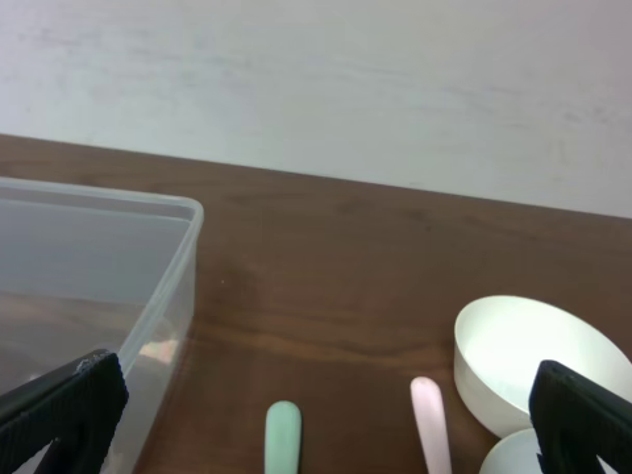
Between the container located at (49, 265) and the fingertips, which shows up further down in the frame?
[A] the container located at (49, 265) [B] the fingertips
B
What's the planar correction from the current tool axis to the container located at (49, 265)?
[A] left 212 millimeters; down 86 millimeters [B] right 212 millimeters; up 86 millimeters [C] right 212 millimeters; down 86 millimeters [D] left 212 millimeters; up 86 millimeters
A
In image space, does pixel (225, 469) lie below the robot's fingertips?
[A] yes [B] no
A
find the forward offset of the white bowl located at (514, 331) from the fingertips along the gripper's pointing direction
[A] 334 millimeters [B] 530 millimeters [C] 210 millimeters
C
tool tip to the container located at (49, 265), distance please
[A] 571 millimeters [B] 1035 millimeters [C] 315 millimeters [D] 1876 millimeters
C
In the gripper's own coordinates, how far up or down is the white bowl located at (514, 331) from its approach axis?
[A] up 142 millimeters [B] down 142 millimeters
B
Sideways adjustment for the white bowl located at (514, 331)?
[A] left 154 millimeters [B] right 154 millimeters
B
